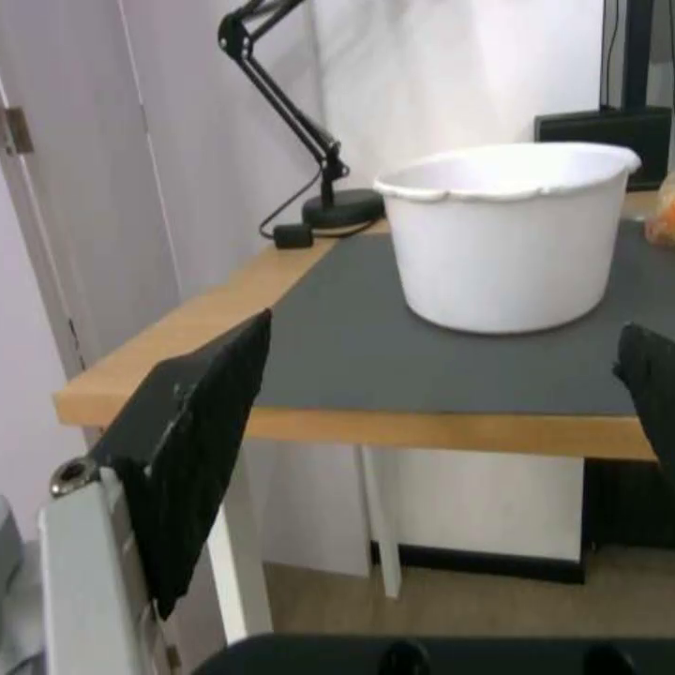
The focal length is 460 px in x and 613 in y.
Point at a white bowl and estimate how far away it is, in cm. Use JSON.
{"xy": [503, 228], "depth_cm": 34.4}
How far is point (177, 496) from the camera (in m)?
0.084
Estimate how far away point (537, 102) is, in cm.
85.6
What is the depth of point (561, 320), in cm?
38.5
